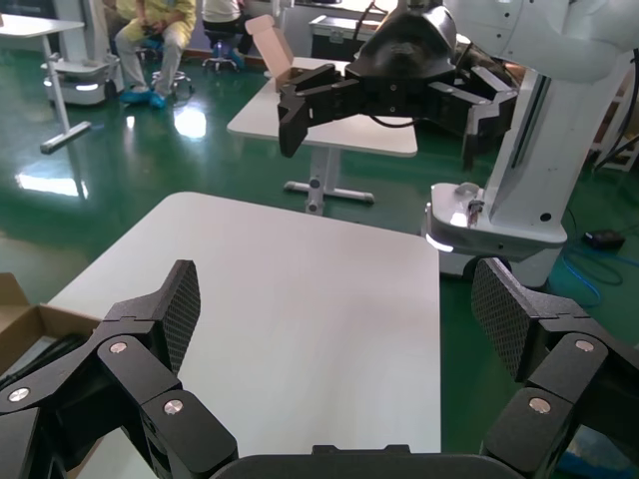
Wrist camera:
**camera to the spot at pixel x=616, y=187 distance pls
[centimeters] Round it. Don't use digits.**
Three hundred thirty-four centimetres

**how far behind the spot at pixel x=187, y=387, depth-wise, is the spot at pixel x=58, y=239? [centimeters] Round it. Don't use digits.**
One hundred fifty-four centimetres

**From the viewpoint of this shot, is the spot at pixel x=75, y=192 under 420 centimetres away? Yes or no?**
Yes

